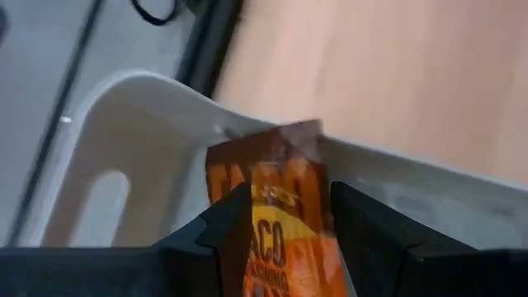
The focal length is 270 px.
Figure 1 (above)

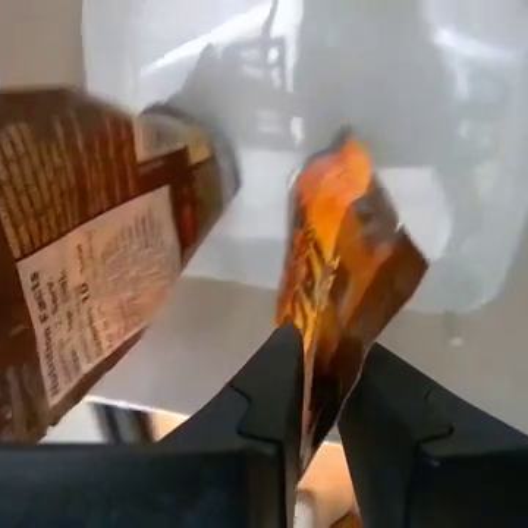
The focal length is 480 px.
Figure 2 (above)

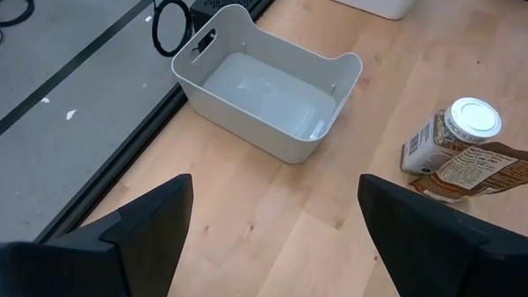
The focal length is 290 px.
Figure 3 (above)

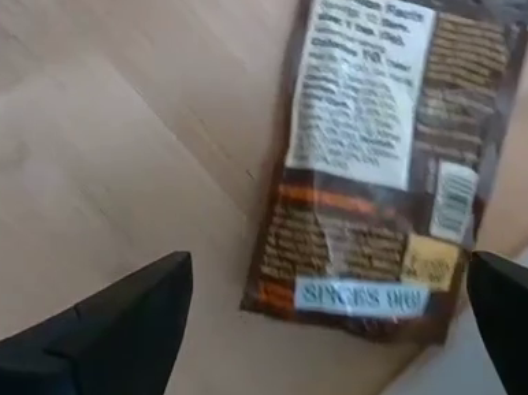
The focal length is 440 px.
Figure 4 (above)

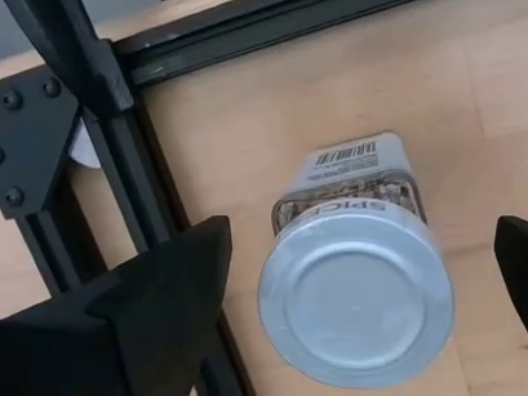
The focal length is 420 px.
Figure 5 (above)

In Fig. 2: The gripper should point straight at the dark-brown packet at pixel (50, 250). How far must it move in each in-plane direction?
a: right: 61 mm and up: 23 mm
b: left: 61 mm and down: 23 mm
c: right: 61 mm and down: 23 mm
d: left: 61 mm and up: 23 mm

d

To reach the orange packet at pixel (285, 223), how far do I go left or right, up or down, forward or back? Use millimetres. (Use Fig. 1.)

left: 3 mm, down: 6 mm and back: 9 mm

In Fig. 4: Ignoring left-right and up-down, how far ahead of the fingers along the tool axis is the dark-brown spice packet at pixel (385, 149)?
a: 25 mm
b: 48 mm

b

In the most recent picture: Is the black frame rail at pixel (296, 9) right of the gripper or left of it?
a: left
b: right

a

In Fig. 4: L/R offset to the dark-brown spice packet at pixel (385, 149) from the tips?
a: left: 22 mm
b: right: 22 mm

b

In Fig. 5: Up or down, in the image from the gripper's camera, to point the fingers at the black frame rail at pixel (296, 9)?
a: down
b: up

b

